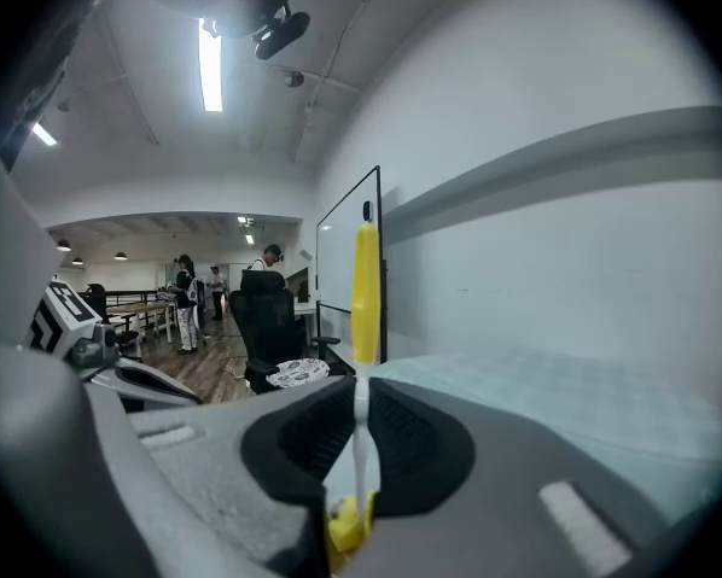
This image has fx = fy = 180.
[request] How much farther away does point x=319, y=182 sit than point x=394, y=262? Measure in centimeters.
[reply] 134.4 centimetres.
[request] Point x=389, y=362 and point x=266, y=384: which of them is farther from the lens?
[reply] Point x=266, y=384.
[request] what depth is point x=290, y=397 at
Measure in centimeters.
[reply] 7.7 centimetres.
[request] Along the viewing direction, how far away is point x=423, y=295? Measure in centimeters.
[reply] 111.2 centimetres.
